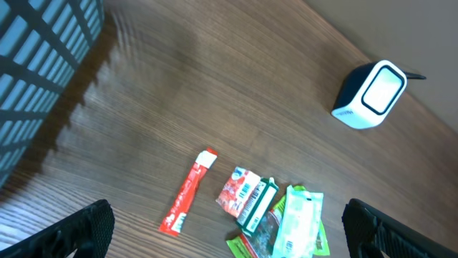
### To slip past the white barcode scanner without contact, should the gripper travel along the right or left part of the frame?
Left

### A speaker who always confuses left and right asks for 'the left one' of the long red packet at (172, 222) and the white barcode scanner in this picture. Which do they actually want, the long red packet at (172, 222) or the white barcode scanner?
The white barcode scanner

